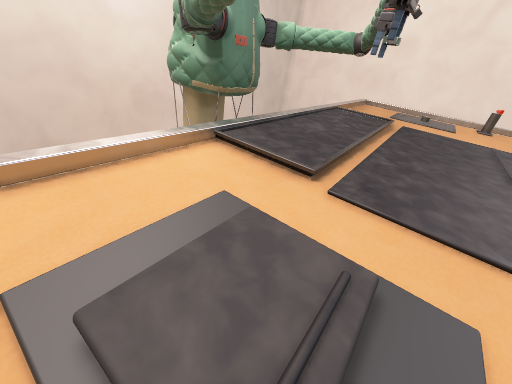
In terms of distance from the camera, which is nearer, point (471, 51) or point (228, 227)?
point (228, 227)

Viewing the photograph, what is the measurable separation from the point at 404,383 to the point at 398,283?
4.75 inches

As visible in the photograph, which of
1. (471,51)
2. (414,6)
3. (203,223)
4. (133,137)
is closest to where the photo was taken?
(203,223)

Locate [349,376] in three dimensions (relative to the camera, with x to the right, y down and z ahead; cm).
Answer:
(7.4, 14.5, 18.4)

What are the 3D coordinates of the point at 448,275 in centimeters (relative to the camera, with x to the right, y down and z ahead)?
(25.4, 11.0, 30.8)

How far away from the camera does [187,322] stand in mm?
179

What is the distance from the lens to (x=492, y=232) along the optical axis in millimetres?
397

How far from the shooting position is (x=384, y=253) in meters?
0.328

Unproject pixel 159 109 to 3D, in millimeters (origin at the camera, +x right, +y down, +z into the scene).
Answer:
(-907, -775, 2192)

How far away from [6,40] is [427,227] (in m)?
2.122

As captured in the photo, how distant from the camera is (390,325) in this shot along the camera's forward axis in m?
0.226

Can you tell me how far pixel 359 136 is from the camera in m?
0.830

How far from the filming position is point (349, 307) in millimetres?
209

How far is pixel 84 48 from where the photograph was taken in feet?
5.205

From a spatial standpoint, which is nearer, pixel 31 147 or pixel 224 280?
pixel 224 280

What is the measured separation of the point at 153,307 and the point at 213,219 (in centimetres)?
15.4

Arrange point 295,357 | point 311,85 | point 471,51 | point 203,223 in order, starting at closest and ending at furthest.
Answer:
point 295,357
point 203,223
point 471,51
point 311,85

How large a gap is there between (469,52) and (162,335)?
11.520ft

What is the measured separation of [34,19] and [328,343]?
2111mm

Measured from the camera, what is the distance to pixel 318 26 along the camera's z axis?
123.56 inches

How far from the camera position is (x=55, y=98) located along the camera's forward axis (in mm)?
1573

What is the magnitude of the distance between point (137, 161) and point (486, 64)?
11.139 feet

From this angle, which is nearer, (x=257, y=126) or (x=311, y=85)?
(x=257, y=126)
